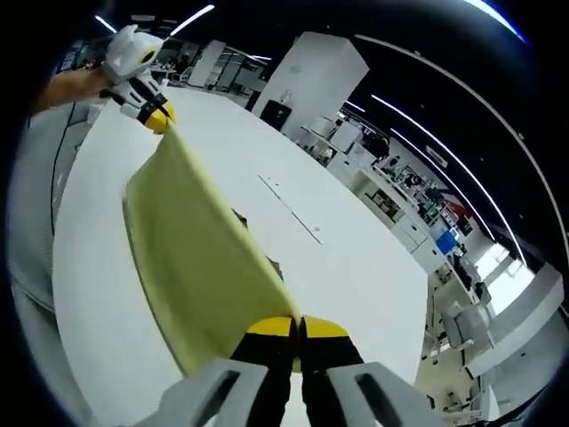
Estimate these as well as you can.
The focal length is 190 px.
Is it more than 0.06 metres from the camera to the point at [188, 370]?
[A] No [B] Yes
Answer: B
Which one is more distant from the lens: the point at [444, 179] or the point at [341, 156]?
[A] the point at [341, 156] [B] the point at [444, 179]
Answer: B
Which is more close to camera, the point at [267, 100] or the point at [383, 287]?
[A] the point at [383, 287] [B] the point at [267, 100]
Answer: A
distance from camera to the point at [296, 134]?
[A] 4.57 metres [B] 2.75 metres [C] 7.60 metres
Answer: B
